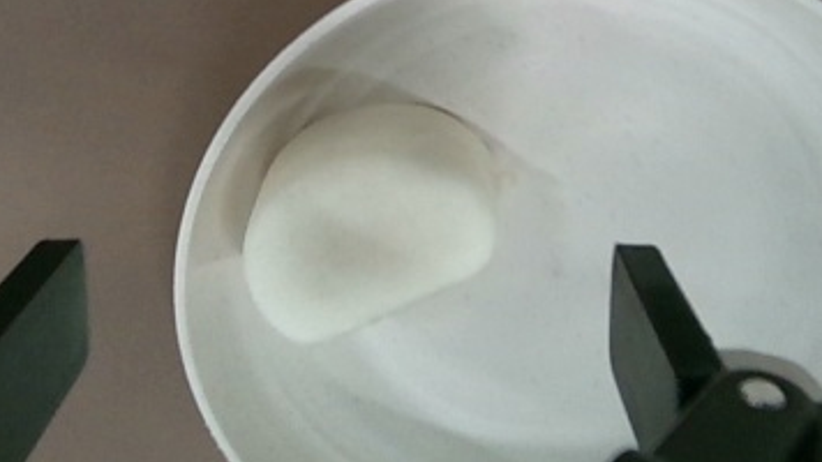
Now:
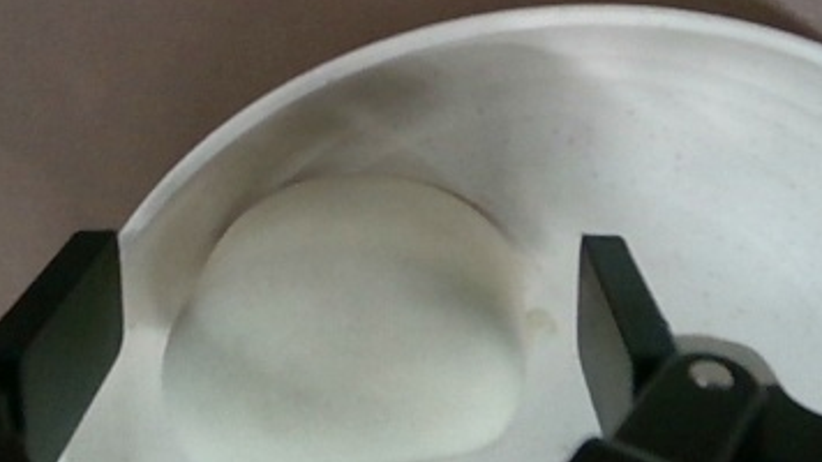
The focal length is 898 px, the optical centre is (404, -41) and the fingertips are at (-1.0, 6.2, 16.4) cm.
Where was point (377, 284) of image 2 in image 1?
[376, 173]
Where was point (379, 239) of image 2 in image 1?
[372, 144]
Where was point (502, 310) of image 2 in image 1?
[472, 174]
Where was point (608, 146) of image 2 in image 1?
[530, 44]
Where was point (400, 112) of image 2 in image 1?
[371, 54]
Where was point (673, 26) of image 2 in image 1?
out of view
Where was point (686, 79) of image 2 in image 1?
out of view
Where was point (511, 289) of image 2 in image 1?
[477, 159]
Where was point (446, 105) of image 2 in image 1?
[403, 41]
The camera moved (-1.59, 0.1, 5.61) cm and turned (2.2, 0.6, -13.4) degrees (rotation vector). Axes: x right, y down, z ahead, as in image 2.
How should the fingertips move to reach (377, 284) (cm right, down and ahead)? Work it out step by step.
Same point in image 1: (376, 173)
Lens distortion: small
With the camera's turn undone = (376, 173) rotated by (-2.2, -0.6, 13.4) degrees = (313, 196)
Parallax in y = 196 - 284 = -88 px
Pixels from centre = 196 - (-41) = 237 px
Depth = (focal length * move down - pixels from centre * move ahead) / parallax = (898 * 0.1 - 237 * 5.61) / (-88) = (89.8 - 1329.57) / (-88) = -1239.77 / (-88) = 14.1 cm
Right of the camera = (x - centre x) * depth / focal length = (377 - 404) * 14.1 / 898 = -0.4 cm
Down from the camera = (y - centre y) * depth / focal length = (284 - (-41)) * 14.1 / 898 = 5.1 cm
From the fingertips = (right, down, depth) - fingertips = (-0.4, 5.1, 14.1) - (-1.0, 6.2, 16.4) = (0.6, -1.1, -2.3) cm
Would closing now pinch that exact spot? maybe
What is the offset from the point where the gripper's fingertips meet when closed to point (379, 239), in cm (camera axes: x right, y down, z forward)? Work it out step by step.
Same point in image 1: (372, 144)
Lens distortion: small
With the camera's turn undone = (372, 144) rotated by (-2.2, -0.6, 13.4) degrees = (316, 166)
Parallax in y = 166 - 239 = -73 px
Pixels from centre = 166 - (-41) = 207 px
Depth = (focal length * move down - pixels from centre * move ahead) / parallax = (898 * 0.1 - 207 * 5.61) / (-73) = (89.8 - 1161.27) / (-73) = -1071.47 / (-73) = 14.7 cm
Right of the camera = (x - centre x) * depth / focal length = (379 - 404) * 14.7 / 898 = -0.4 cm
Down from the camera = (y - centre y) * depth / focal length = (239 - (-41)) * 14.7 / 898 = 4.6 cm
From the fingertips = (right, down, depth) - fingertips = (-0.4, 4.6, 14.7) - (-1.0, 6.2, 16.4) = (0.6, -1.6, -1.7) cm
Would closing now pinch that exact spot? maybe
